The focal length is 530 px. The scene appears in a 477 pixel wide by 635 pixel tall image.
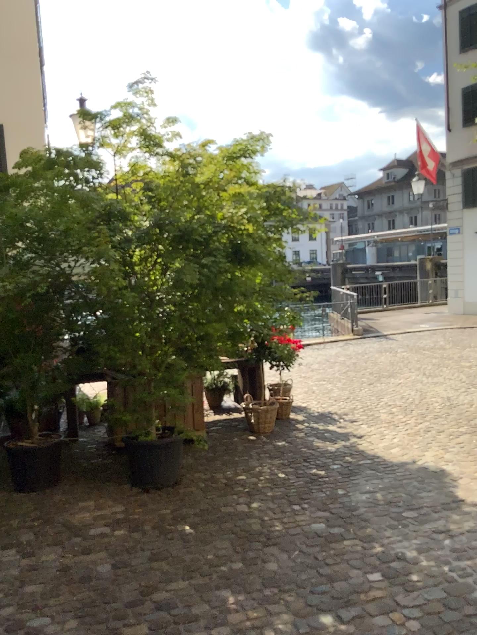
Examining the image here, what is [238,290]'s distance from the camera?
408 cm

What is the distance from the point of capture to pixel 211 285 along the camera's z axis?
4.03 meters

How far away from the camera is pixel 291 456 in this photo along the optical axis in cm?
493

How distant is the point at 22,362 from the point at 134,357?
0.89 metres

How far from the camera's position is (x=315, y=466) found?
4.62 metres

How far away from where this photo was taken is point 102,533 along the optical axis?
3455 millimetres

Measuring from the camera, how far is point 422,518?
3.45 metres

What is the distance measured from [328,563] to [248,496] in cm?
113

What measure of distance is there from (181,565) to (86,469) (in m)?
2.14

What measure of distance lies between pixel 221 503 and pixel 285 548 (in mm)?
838

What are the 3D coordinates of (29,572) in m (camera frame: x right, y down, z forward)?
(-1.17, 1.44, 2.96)

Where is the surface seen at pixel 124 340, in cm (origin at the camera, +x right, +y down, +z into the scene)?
(-90, 19, 412)

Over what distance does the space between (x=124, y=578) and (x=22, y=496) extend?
5.65ft

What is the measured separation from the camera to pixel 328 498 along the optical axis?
3.87 meters

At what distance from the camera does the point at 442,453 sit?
15.6ft

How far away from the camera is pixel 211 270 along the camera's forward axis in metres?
3.95

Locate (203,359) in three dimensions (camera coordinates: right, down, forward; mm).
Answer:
(-297, 367, 4402)
